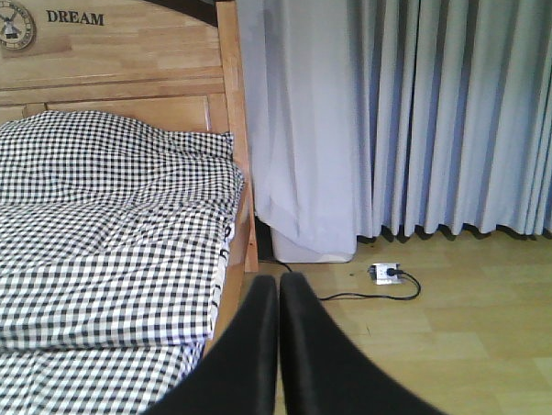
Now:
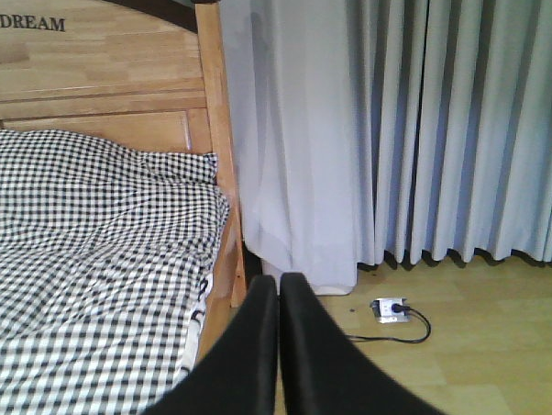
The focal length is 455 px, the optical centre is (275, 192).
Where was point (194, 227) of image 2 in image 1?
[216, 191]
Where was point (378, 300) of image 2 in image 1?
[374, 265]
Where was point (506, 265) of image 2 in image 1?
[492, 239]
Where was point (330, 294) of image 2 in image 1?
[332, 261]
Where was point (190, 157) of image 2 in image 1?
[210, 136]
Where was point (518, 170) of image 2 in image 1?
[501, 151]
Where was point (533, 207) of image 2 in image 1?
[515, 185]
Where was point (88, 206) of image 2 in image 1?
[126, 174]
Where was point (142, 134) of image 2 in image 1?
[168, 116]
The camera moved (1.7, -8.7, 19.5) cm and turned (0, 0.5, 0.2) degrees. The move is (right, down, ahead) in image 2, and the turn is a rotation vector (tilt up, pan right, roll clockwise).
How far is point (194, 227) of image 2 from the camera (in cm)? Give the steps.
Same point in image 1: (216, 191)
Lens distortion: small
Without the rotation = (216, 191) rotated by (0, -0.5, -0.2) degrees = (212, 191)
Disparity in y = 191 − 227 = -36 px
Pixels from centre = 191 − 192 = -1 px
Depth = (focal length × move down − pixels from centre × move ahead) / disparity = (455 × (-8.7) − (-1) × 19.5) / (-36) = (-3958.5 − (-19.5)) / (-36) = -3939 / (-36) = 109.4 cm
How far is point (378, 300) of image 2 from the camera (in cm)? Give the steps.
Same point in image 1: (374, 265)
Lens distortion: small
Without the rotation = (374, 265) rotated by (0, -0.5, -0.2) degrees = (370, 265)
Disparity in y = 265 − 300 = -35 px
Pixels from centre = 265 − 192 = 73 px
Depth = (focal length × move down − pixels from centre × move ahead) / disparity = (455 × (-8.7) − 73 × 19.5) / (-35) = (-3958.5 − 1423.5) / (-35) = -5382 / (-35) = 153.8 cm
